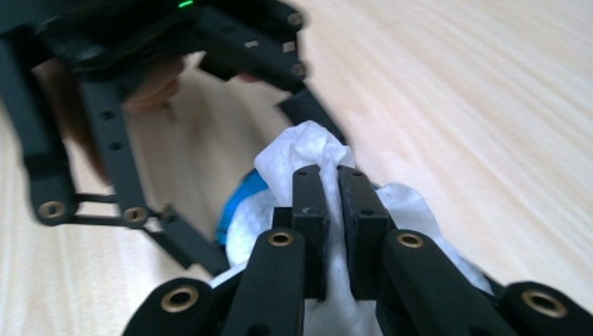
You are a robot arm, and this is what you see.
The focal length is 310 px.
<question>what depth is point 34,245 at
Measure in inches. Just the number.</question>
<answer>5.7</answer>
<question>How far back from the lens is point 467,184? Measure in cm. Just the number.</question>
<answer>15.5</answer>
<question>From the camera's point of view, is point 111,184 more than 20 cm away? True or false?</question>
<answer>False.</answer>
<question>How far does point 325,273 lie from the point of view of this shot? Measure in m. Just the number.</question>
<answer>0.076</answer>
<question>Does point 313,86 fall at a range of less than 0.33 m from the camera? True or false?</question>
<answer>True.</answer>
